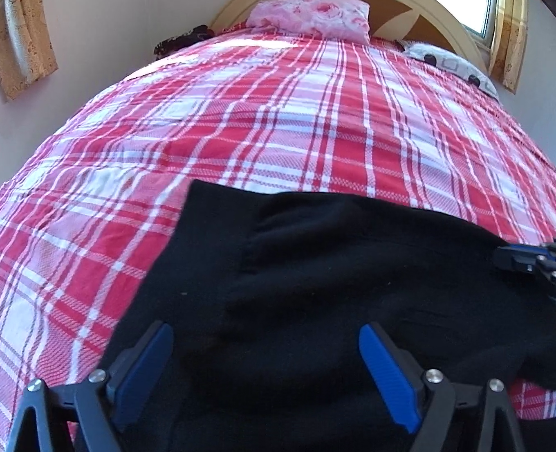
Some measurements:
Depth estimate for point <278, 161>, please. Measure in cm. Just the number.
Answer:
22.4
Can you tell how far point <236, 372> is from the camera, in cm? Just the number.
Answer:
10.2
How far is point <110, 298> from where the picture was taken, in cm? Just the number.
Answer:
13.0
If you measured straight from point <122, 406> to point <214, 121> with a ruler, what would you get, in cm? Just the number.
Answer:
28.8
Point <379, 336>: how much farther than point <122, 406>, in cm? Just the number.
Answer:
4.1
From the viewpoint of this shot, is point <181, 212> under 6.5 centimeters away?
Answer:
no
